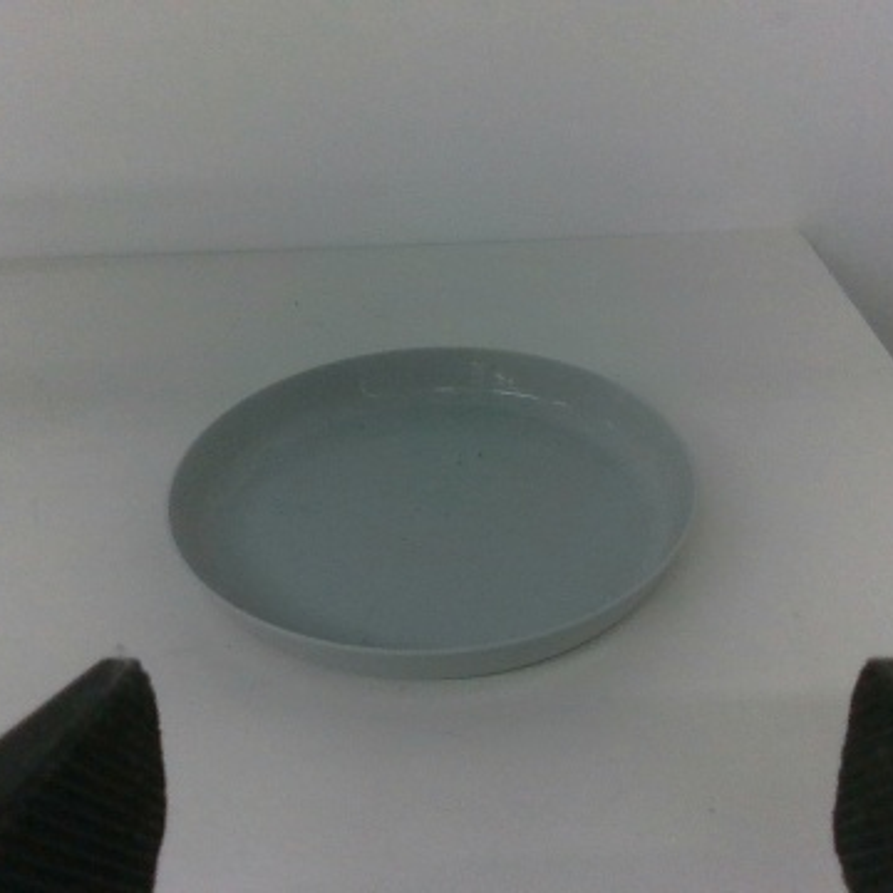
1. Robot self-check: advance 55 cm in gripper direction; still short of the pale grey matte bowl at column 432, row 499?
No
2. To get my fingers lined up with the pale grey matte bowl, which way and how far do I move sideways in cm?
Best guess: 1.1 cm left.
